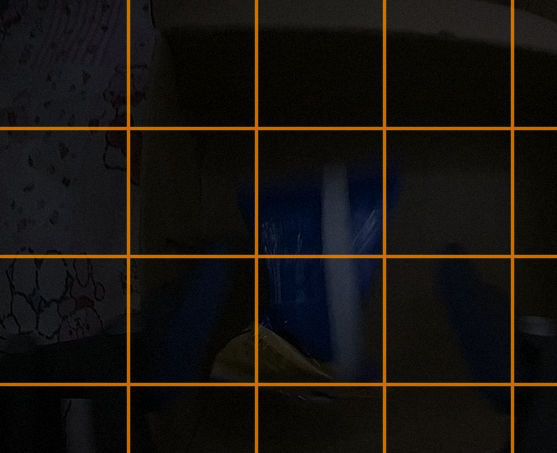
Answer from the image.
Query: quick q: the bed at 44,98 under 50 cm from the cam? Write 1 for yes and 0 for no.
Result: 1
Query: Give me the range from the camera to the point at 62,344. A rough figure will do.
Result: Looks like 8 cm.
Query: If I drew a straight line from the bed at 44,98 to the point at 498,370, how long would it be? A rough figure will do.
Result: That's roughly 36 cm.
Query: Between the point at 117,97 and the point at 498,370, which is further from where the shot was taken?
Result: I'd go with the point at 117,97.
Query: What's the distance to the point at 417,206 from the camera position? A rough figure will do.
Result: I'd estimate 24 cm.
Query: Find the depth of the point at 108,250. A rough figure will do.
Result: About 25 cm from the camera.
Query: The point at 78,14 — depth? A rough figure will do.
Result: Looks like 33 cm.
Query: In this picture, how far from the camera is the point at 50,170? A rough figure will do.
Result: Somewhere near 27 cm.
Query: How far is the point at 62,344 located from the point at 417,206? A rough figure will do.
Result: Roughly 21 cm.
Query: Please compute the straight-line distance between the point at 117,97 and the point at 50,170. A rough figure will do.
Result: Approximately 8 cm.
